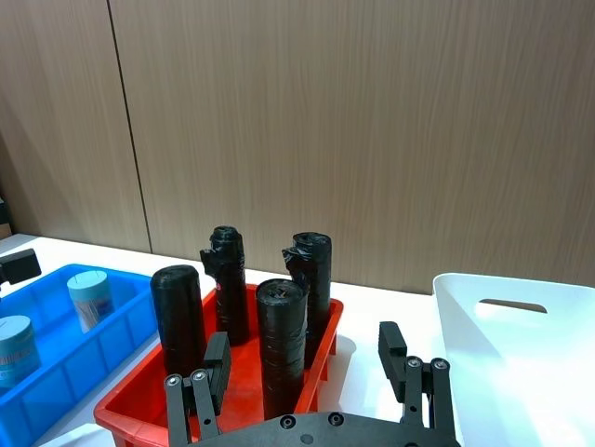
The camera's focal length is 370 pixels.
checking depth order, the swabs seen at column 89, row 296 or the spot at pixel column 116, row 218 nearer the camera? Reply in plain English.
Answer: Depth-wise, of the swabs seen at column 89, row 296 and the spot at pixel column 116, row 218, the nearer is the swabs seen at column 89, row 296.
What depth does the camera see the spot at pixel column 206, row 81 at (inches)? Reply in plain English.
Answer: The spot at pixel column 206, row 81 appears at a camera distance of 23.7 in.
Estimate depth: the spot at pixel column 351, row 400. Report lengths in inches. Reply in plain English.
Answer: Relative to the camera, the spot at pixel column 351, row 400 sits at a depth of 16.2 in.
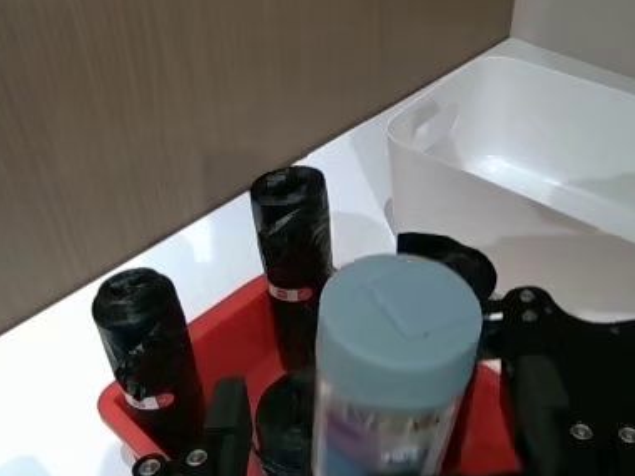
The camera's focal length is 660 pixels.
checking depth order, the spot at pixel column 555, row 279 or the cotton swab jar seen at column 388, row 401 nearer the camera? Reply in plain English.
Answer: Depth-wise, of the spot at pixel column 555, row 279 and the cotton swab jar seen at column 388, row 401, the nearer is the cotton swab jar seen at column 388, row 401.
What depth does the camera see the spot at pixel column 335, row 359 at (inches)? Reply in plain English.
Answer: The spot at pixel column 335, row 359 appears at a camera distance of 7.0 in.
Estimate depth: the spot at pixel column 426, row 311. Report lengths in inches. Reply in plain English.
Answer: Relative to the camera, the spot at pixel column 426, row 311 sits at a depth of 7.2 in.
